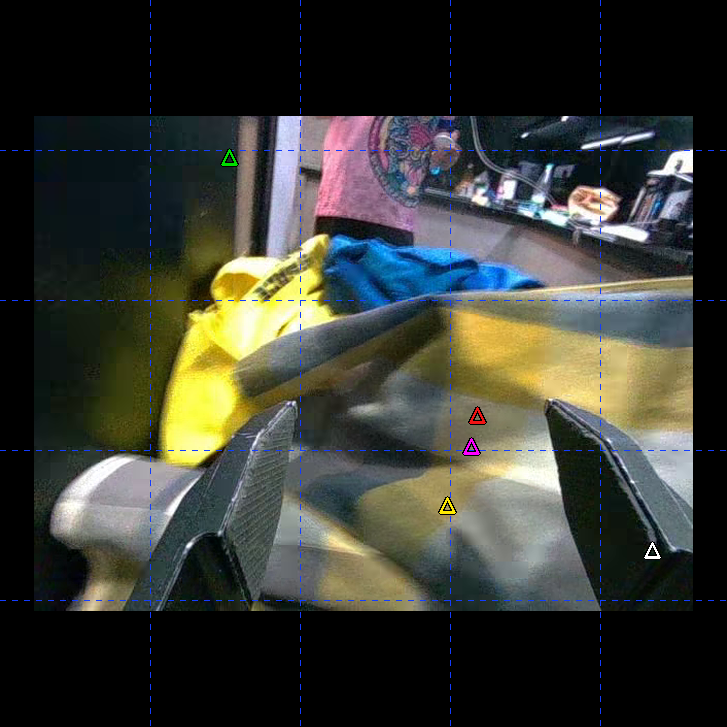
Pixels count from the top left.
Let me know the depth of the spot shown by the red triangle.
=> Roughly 17.0 centimetres from the viewpoint.
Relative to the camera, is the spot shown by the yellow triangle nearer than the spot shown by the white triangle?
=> No.
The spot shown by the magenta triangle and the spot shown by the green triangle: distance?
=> The distance is about 30.6 centimetres.
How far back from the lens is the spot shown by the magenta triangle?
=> Maybe 17.3 centimetres.
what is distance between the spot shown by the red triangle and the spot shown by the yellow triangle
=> Somewhere around 3.7 centimetres.
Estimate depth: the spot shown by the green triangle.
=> 34.2 centimetres, roughly.
